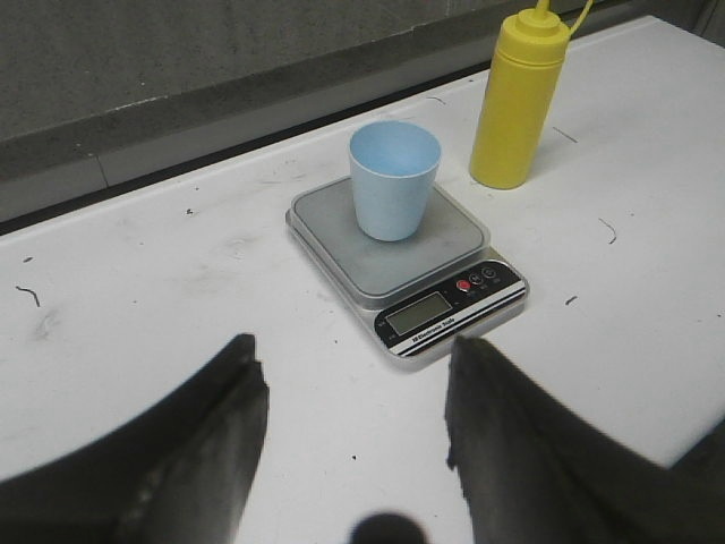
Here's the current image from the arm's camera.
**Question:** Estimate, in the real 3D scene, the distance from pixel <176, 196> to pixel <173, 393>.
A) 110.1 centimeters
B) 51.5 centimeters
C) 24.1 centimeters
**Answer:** B

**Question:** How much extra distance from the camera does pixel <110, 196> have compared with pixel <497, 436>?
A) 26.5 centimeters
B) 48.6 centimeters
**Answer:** B

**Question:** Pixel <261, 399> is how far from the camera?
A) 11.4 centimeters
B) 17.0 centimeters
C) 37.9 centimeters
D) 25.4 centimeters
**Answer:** A

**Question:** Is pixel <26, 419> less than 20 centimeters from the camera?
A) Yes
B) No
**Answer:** B

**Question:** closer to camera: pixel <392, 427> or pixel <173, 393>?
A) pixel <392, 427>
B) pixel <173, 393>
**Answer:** B

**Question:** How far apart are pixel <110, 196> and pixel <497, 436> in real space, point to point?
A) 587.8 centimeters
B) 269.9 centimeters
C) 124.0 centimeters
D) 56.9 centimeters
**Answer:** D

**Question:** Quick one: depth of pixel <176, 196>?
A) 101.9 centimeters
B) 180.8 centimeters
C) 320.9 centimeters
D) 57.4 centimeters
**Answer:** D

